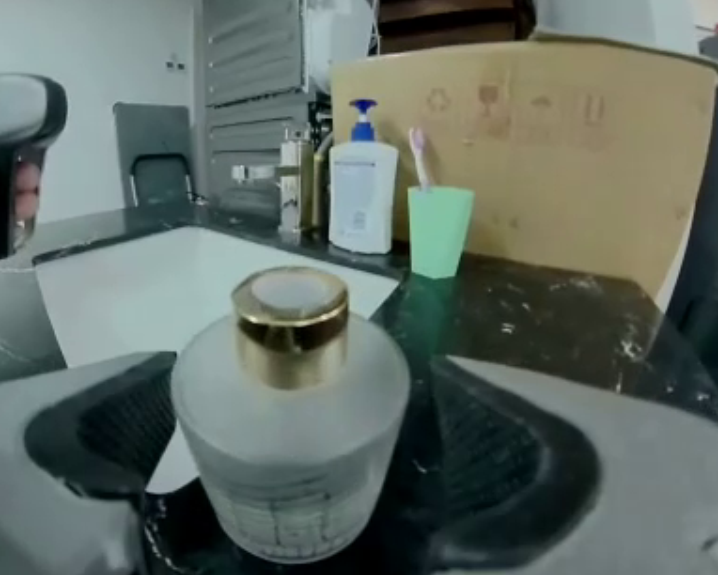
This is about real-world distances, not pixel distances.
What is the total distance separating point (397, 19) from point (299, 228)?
2.255 meters

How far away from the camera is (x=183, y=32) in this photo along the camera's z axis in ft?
5.212

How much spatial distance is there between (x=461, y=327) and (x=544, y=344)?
2.60 inches

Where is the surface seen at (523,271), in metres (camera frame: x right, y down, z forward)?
(0.203, -0.012, 0.342)

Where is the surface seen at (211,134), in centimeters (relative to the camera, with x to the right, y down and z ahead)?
(-57.0, -58.4, 88.7)

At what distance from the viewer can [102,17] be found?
938 mm

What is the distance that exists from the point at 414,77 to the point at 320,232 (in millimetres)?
277

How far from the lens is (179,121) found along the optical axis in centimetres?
181.2

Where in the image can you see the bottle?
[288, 419]

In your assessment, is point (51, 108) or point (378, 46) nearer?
point (51, 108)

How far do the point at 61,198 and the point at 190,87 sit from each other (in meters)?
1.595

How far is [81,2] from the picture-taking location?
735 millimetres

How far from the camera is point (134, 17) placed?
1149 mm

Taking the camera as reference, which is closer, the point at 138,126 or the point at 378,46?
the point at 378,46

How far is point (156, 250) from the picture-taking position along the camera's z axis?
38.8 cm

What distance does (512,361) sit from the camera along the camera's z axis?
0.200 m

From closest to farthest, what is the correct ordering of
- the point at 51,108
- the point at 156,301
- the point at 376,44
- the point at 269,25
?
the point at 51,108 < the point at 156,301 < the point at 269,25 < the point at 376,44

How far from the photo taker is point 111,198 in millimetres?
1633
